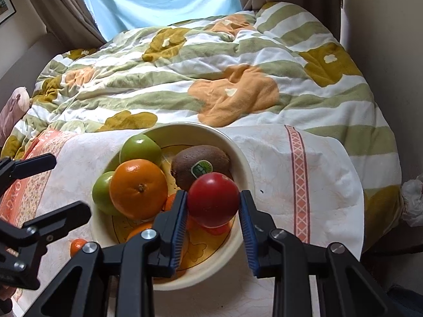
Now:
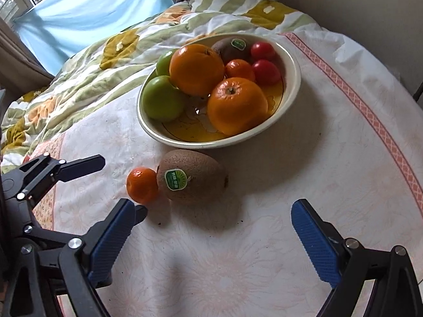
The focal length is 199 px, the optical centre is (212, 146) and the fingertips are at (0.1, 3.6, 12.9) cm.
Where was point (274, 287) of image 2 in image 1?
out of view
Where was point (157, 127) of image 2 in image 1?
[104, 219]
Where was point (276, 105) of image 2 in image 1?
[201, 258]
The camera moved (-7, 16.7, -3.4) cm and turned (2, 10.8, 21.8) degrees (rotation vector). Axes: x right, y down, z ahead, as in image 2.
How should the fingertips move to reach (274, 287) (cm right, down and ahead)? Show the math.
Same point in image 1: out of view, so can't triangulate
Estimated depth ≈ 12.6 cm
Right of the camera ≈ 5.1 cm
Down from the camera ≈ 11.4 cm
Offset = (right, down, depth) − fingertips = (5.1, 11.4, 12.6) − (0.1, 3.6, 12.9) = (5.0, 7.8, -0.3) cm
If I closed now, would that point be between the fingertips? no
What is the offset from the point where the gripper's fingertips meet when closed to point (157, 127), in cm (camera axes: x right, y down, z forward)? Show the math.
Same point in image 1: (104, 219)
Lens distortion: too large to triangulate
Estimated depth ≈ 22.2 cm
Right of the camera ≈ -6.3 cm
Down from the camera ≈ -2.2 cm
Offset = (right, down, depth) − fingertips = (-6.3, -2.2, 22.2) − (0.1, 3.6, 12.9) = (-6.4, -5.8, 9.3) cm
If I closed now, would that point be between the fingertips? no
